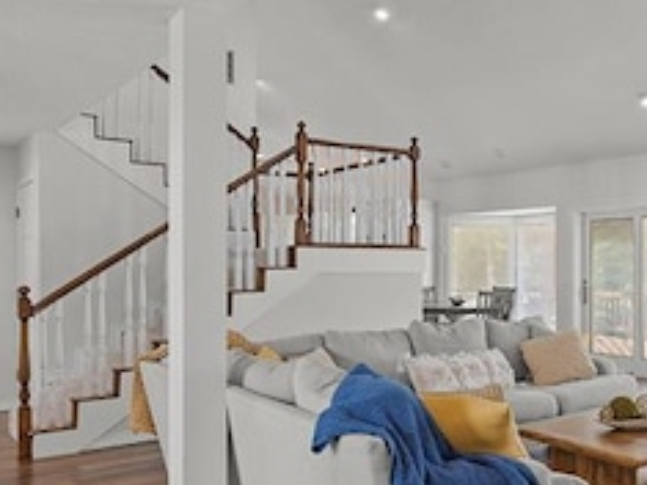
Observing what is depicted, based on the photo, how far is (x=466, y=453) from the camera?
2751 mm

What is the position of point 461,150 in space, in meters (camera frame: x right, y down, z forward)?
(1.84, -1.17, 9.67)

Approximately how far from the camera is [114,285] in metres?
6.72

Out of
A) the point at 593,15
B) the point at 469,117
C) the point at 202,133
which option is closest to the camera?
the point at 202,133

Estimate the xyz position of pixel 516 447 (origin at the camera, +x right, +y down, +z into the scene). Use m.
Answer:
(0.76, 0.80, 2.78)

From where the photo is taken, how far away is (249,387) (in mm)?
3655

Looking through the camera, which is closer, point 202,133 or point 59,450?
point 202,133

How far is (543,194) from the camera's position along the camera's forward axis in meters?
9.80

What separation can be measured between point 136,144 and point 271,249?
5.61 ft

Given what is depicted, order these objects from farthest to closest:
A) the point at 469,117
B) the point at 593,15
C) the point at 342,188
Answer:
1. the point at 469,117
2. the point at 342,188
3. the point at 593,15

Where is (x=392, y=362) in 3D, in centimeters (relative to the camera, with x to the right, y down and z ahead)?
(51, 85, 517)

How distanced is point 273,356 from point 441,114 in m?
4.94

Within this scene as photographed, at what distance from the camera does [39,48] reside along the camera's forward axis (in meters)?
4.48

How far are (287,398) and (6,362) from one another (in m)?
5.39

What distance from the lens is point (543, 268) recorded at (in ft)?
32.8

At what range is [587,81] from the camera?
6902 millimetres

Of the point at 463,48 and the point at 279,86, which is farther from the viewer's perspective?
the point at 279,86

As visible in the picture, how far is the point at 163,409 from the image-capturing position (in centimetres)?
417

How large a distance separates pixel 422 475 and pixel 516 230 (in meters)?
8.52

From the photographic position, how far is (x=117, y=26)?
4.01 m

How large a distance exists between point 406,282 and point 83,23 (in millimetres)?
3538

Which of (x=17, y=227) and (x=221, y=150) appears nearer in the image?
(x=221, y=150)

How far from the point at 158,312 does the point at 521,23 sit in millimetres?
3807
